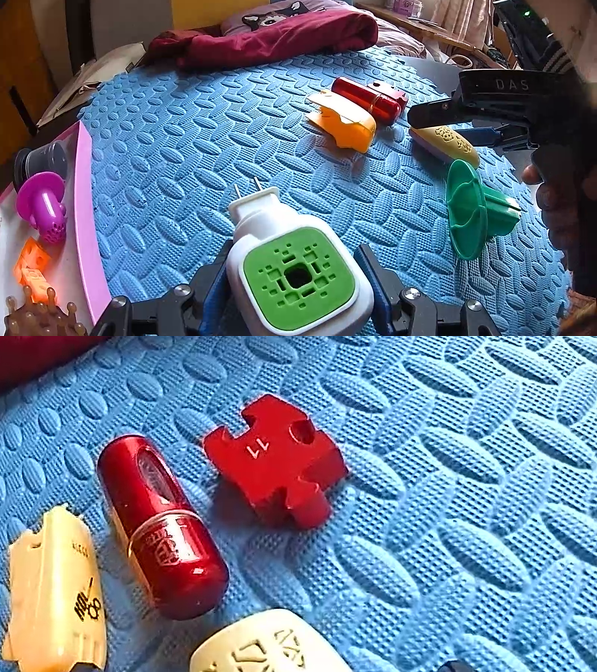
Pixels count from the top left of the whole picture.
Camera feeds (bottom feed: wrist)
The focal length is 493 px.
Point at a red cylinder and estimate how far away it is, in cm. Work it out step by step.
Location: (162, 524)
Edge pixels: (123, 547), (192, 507)
Apparent span = sqrt((192 - 123)**2 + (547 - 507)**2) = 80 px
True span ~ 2.5 cm
Depth = focal length * true span / apparent span = 493 * 2.5 / 80 = 15.4 cm
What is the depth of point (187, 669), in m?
0.149
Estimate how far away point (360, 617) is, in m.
0.136
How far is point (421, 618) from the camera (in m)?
0.128
